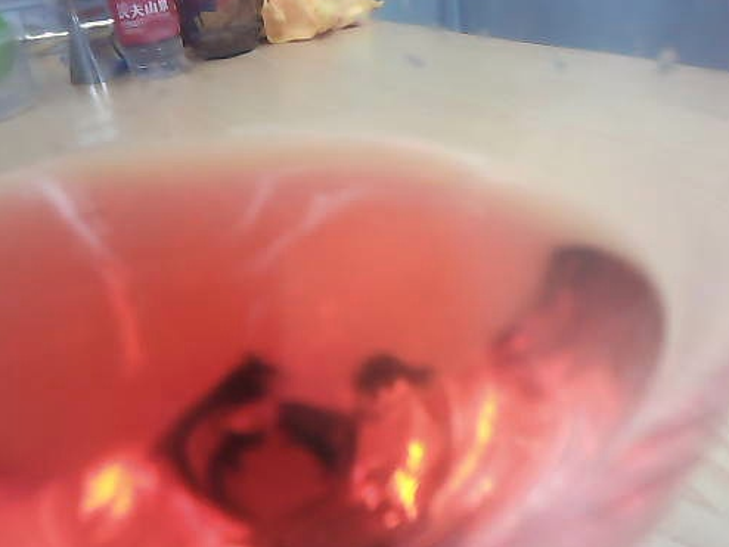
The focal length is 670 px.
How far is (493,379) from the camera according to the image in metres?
0.232

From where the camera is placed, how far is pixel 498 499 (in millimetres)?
191

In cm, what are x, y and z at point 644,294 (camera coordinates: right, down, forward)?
(11.4, 0.8, 27.2)

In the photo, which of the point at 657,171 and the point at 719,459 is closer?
the point at 719,459

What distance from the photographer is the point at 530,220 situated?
34.4 centimetres

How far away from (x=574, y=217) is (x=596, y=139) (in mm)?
141

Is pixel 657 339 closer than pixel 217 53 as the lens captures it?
Yes

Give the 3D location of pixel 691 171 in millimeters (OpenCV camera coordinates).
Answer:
(196, -61, 398)

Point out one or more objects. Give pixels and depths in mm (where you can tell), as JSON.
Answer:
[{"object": "yellow cloth", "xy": [315, 8], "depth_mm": 844}, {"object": "red-filled bowl", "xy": [300, 391]}, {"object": "metal jigger", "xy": [67, 3]}]

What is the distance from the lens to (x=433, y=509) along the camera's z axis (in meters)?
0.188

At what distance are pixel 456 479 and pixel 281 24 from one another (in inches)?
29.37

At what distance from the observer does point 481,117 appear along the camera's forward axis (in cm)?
53.1

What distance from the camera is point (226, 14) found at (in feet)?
2.595

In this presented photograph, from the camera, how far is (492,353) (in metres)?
0.245

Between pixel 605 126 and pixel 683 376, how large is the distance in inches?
11.63

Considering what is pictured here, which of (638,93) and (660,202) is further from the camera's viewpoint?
(638,93)

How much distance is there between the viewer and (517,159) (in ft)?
1.432

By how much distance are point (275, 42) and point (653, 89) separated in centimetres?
48.1
